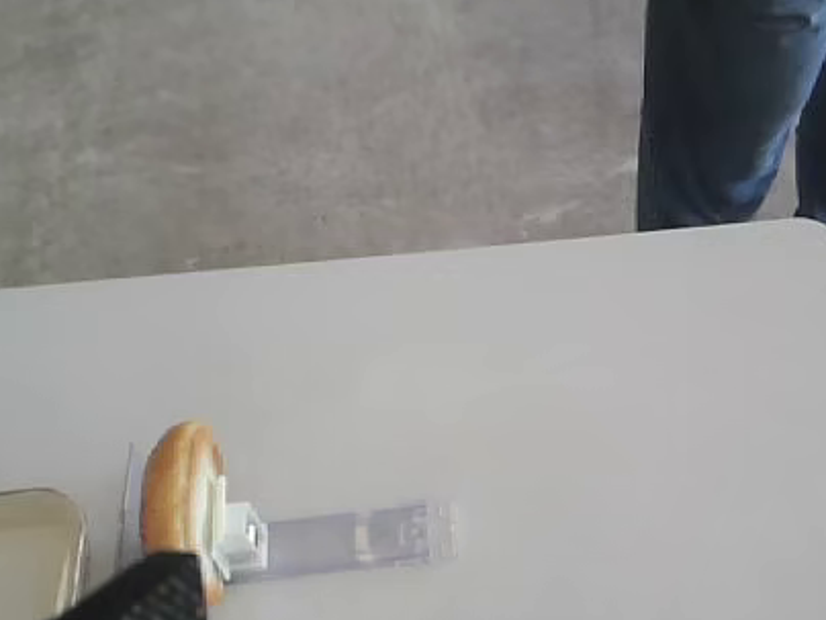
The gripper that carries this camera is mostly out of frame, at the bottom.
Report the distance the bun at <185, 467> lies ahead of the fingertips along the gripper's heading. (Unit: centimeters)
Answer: Approx. 33.3 centimeters
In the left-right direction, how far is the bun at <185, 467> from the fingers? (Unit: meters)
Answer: 0.163 meters to the left
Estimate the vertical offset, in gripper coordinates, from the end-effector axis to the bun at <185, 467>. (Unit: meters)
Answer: 0.135 meters down
